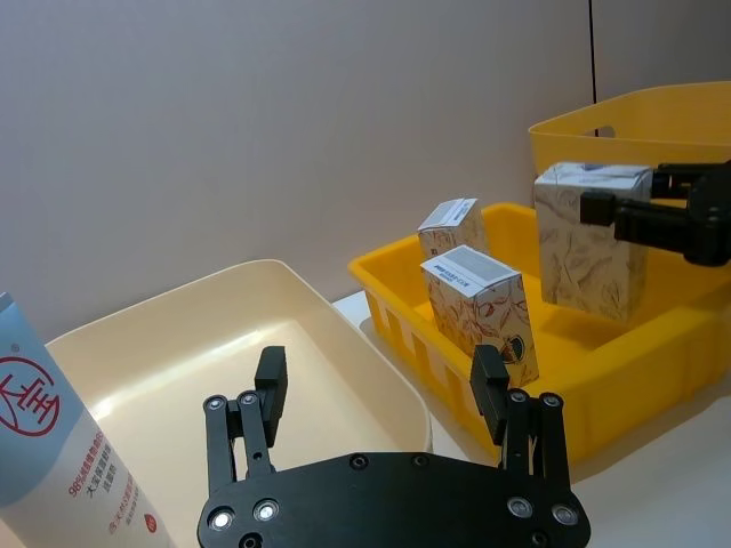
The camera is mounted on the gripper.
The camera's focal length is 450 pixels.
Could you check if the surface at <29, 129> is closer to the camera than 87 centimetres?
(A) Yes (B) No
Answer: (A)
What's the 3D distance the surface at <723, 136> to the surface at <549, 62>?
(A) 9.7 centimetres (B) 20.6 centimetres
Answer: (B)
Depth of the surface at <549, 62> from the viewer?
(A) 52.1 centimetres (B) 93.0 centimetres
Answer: (A)
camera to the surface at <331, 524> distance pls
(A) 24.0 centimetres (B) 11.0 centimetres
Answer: (B)
